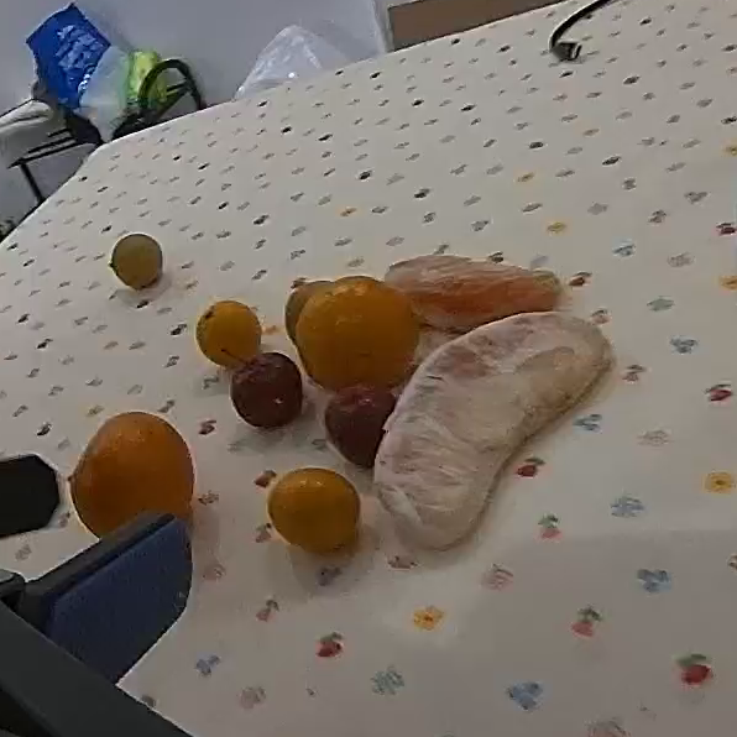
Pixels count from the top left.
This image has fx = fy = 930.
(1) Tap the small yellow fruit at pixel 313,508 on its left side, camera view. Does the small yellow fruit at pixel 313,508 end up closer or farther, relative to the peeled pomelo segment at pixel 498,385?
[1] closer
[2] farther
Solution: 1
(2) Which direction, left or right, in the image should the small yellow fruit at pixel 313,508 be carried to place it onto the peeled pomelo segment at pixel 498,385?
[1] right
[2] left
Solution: 1
